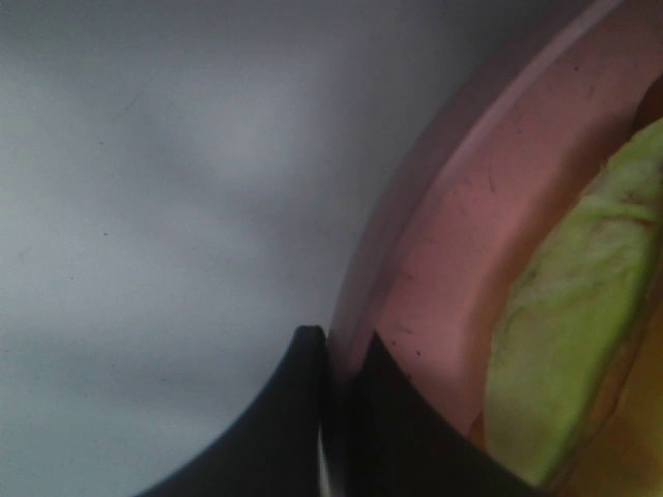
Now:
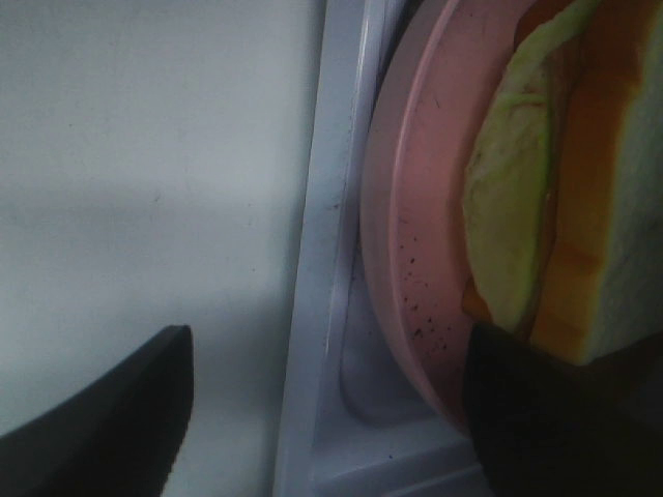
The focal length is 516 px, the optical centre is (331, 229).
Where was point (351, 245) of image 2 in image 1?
hidden
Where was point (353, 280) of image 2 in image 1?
hidden
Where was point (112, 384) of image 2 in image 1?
on the gripper
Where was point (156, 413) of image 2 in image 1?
on the gripper
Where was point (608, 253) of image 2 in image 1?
out of view
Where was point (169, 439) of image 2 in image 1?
on the gripper
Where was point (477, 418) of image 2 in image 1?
on the gripper
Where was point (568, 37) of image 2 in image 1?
out of view
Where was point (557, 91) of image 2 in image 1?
out of view
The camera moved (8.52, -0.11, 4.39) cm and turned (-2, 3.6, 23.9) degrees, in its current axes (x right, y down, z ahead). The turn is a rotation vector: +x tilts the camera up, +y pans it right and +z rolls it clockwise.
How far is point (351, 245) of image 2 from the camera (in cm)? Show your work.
Match in image 1: hidden, so can't triangulate
Depth ≈ 18.6 cm
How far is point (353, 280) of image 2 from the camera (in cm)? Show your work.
Match in image 1: hidden, so can't triangulate
Depth ≈ 19.2 cm
